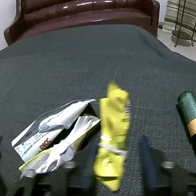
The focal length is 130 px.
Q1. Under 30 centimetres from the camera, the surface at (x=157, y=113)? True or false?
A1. True

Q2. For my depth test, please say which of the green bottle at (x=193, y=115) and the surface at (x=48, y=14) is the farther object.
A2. The surface at (x=48, y=14)

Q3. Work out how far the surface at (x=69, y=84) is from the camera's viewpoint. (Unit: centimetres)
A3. About 18.9 centimetres

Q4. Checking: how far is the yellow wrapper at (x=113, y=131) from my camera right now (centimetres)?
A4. About 10.9 centimetres

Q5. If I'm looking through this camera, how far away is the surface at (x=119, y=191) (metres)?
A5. About 0.091 metres

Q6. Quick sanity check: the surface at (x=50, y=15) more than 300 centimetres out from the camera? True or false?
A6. False

